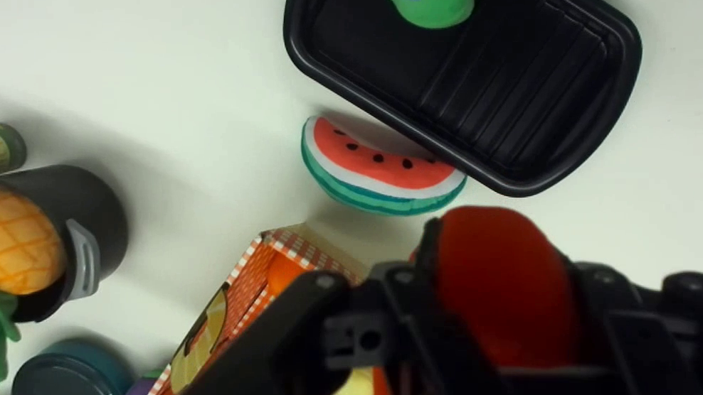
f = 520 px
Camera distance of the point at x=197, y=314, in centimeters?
I'd estimate 50.1 cm.
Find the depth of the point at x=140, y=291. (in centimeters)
Approximately 50.2 cm.
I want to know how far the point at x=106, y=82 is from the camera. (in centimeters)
Somewhere near 44.7 cm.
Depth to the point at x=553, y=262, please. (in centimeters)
Estimated at 13.3 cm.
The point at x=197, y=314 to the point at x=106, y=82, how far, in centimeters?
22.2 cm or so.
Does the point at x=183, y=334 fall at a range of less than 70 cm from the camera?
yes
